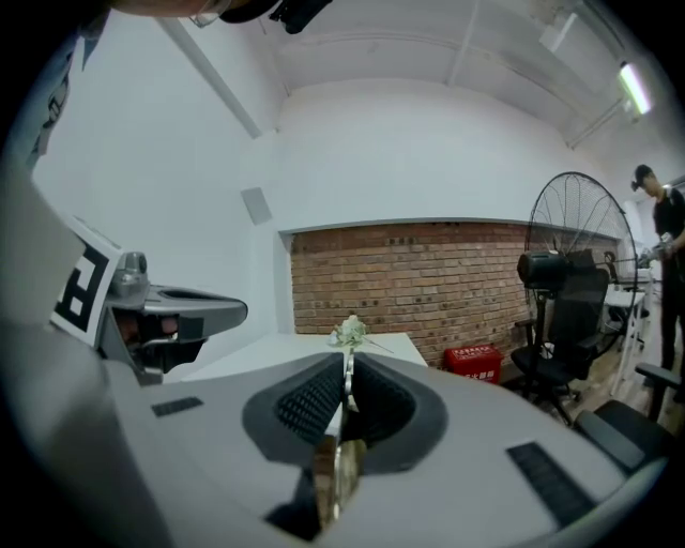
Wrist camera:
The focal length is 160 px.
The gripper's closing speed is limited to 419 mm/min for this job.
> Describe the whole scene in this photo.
A gripper's grey body and dark jaws fill the foreground, facing a white table with pale flowers on it. Behind it are white walls and a recessed section of wall, with a red box on the floor. On the right are a large black fan, black office chairs and a person in dark clothes and a cap.
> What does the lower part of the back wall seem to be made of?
Reddish-brown bricks
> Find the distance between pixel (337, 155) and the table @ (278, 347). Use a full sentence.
The vector from pixel (337, 155) to the table @ (278, 347) has a length of 127.1 cm.
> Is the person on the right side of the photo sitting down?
No, the person on the right is standing.
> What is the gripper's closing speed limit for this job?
The closing speed limit is 419 mm/min.
